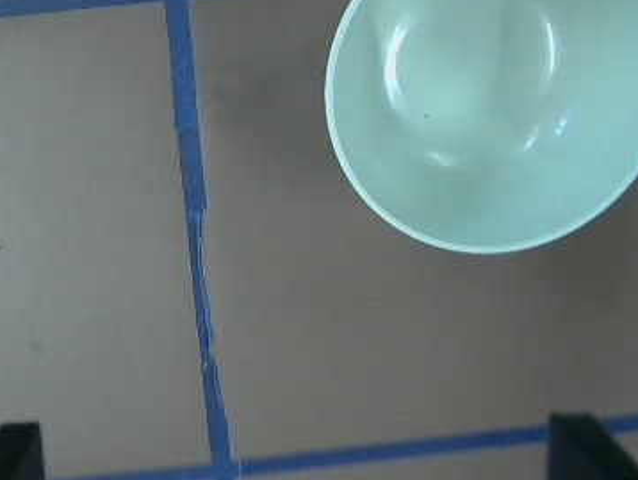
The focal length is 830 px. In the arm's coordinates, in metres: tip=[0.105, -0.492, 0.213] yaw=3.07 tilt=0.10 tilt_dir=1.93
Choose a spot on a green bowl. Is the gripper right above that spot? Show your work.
Green bowl: pixel (501, 77)
Going straight down, the gripper lands at: (235, 168)
Gap right in the picture ≈ 0.119 m
Gap up in the picture ≈ 0.040 m
Picture right, in the arm's axes = (cos(yaw), sin(yaw)) = (cos(3.07), sin(3.07)) = (-0.997, 0.072)
Picture up, in the arm's axes = (-sin(yaw), cos(yaw)) = (-0.072, -0.997)
Move = gap right * picture right + gap up * picture up = 0.119 * (-0.997, 0.072) + 0.040 * (-0.072, -0.997) = (-0.122, -0.031) m
Target = tip + move = (0.105, -0.492) + (-0.122, -0.031) = (-0.017, -0.523) m
Distance to move = sqrt((-0.122)^2 + (-0.031)^2) = 0.126 m
Lined up (within 0.02 m)? 0.126 >= 0.02, so no
